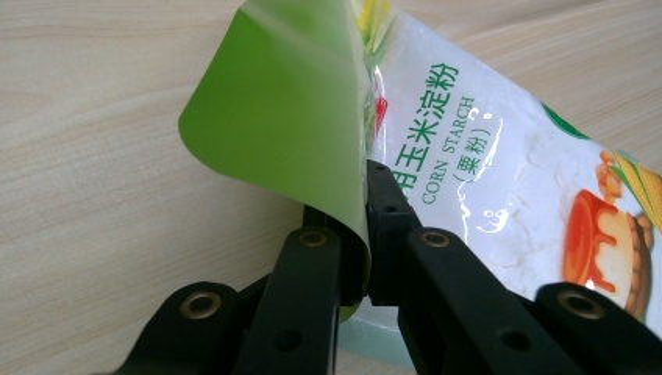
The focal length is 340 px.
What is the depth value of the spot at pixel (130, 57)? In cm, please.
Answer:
It's roughly 14.6 centimeters from the lens.
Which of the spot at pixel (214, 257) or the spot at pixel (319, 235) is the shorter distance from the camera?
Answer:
The spot at pixel (319, 235) sits closer.
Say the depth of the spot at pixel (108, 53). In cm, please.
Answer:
14.3 centimeters or so.
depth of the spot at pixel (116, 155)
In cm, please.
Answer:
About 13.3 centimeters from the camera.
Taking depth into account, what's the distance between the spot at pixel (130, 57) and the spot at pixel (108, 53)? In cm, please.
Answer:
Approximately 0.8 centimeters.
